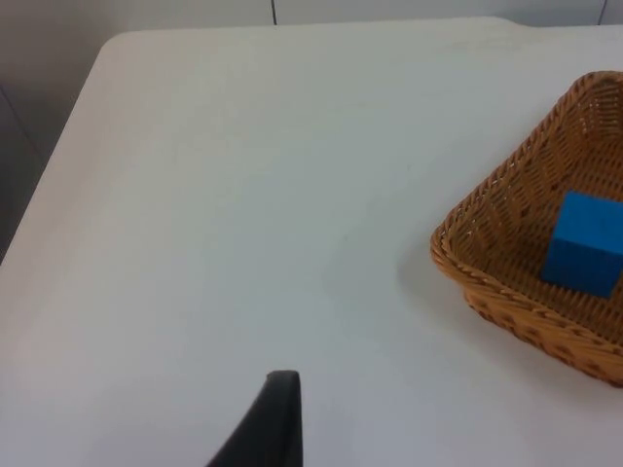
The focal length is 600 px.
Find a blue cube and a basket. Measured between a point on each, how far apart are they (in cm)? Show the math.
Blue cube: pixel (585, 253), depth ≈ 41.9 cm
Basket: pixel (490, 243), depth ≈ 47.3 cm
Offset across the image ≈ 5.0 cm
Depth offset = 47.3 − 41.9 = 5.4 cm
Total distance = √(offset across the image² + depth offset²) = √(5.0² + 5.4²) = 7.4 cm
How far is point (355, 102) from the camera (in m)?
0.644
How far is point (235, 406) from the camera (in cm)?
42.2
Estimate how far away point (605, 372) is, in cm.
39.0
